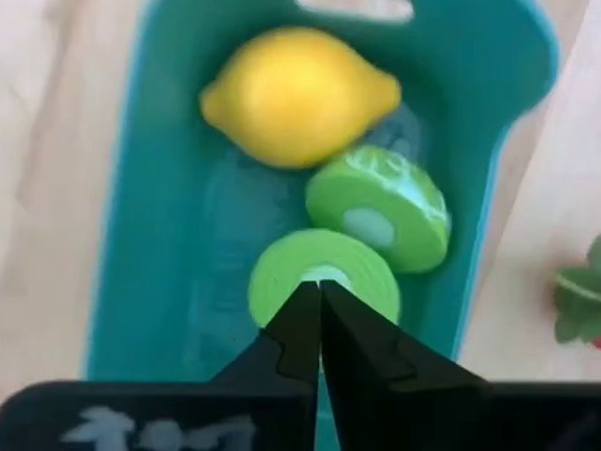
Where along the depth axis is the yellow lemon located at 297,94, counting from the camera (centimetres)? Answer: It's roughly 11.8 cm from the lens.
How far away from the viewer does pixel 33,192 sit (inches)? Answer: It's roughly 6.3 in from the lens.
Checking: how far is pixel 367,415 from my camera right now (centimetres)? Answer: I'd estimate 6.6 cm.
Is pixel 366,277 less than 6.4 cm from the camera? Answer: nope
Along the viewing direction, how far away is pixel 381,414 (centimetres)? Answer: Around 6.0 cm.
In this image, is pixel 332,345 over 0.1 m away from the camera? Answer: nope
